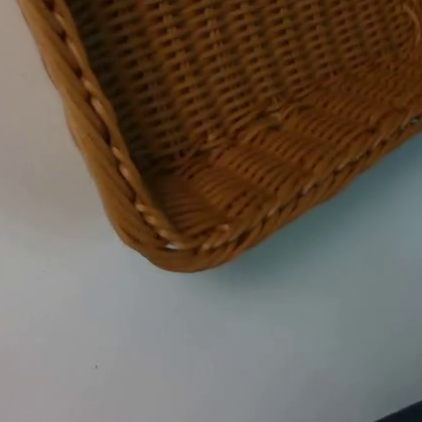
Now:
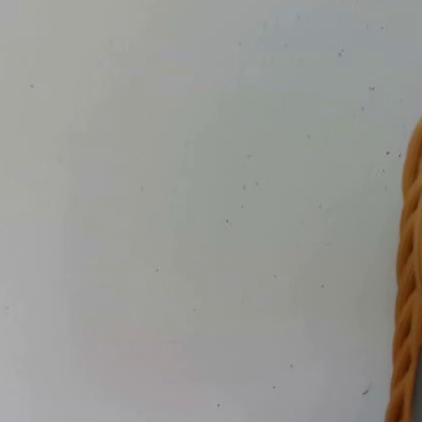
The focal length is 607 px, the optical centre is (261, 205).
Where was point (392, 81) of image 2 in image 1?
out of view
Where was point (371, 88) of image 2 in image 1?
out of view
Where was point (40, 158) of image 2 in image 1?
out of view
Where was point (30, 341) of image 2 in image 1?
out of view
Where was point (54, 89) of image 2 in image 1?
out of view
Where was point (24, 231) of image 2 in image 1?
out of view
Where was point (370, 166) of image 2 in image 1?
out of view
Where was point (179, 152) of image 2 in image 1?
out of view
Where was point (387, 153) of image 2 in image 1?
out of view
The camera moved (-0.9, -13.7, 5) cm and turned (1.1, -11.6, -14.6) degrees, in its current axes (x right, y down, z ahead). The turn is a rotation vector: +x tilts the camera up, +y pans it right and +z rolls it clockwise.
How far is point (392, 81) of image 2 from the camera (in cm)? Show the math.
In image 1: out of view, so can't triangulate
Depth by eye: about 23.1 cm
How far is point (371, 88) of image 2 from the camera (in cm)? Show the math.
In image 1: out of view, so can't triangulate
Depth by eye: about 22.8 cm
